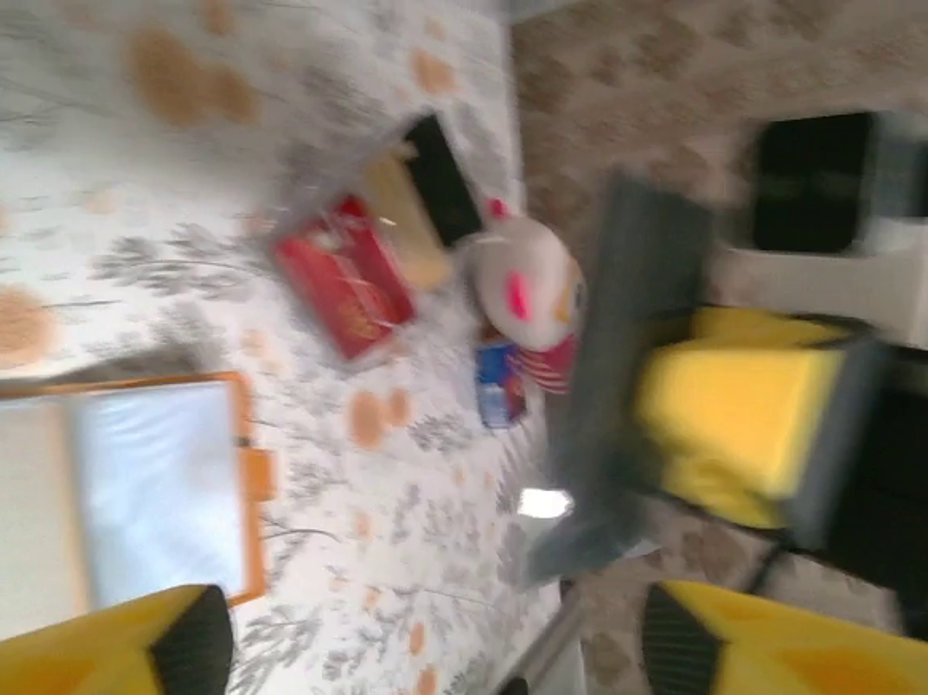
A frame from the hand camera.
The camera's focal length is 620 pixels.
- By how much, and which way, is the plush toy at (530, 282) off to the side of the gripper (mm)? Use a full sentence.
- Laterally, the plush toy at (530, 282) lies away from the gripper tips by 83 mm right.
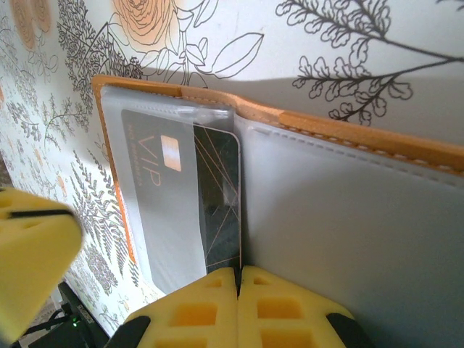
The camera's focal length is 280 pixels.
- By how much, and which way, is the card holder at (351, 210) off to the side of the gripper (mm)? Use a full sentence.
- Laterally, the card holder at (351, 210) lies away from the gripper tips by 24 mm right.
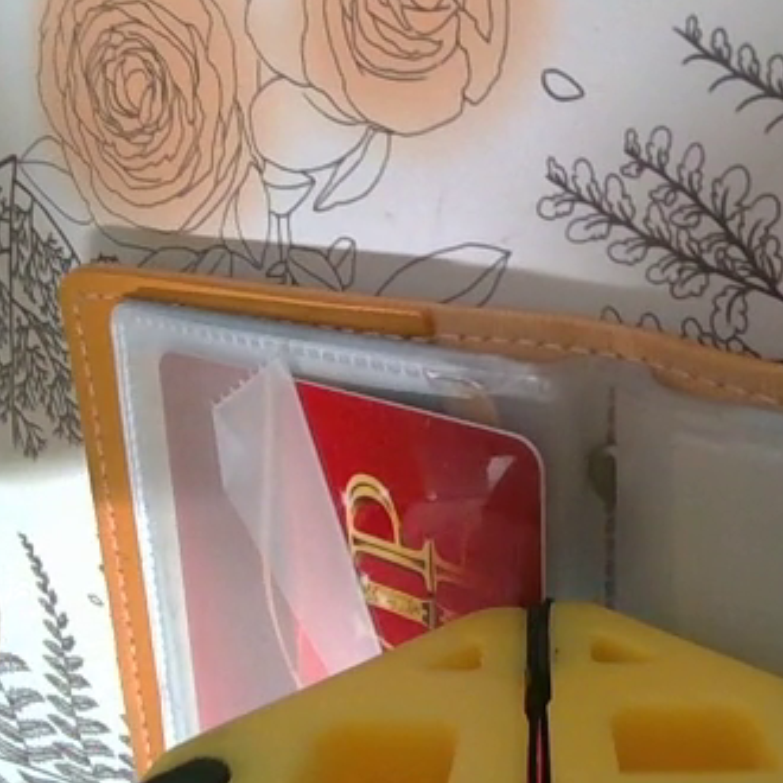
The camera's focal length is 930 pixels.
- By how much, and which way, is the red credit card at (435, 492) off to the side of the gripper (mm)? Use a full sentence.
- Laterally, the red credit card at (435, 492) lies away from the gripper tips by 10 mm left.
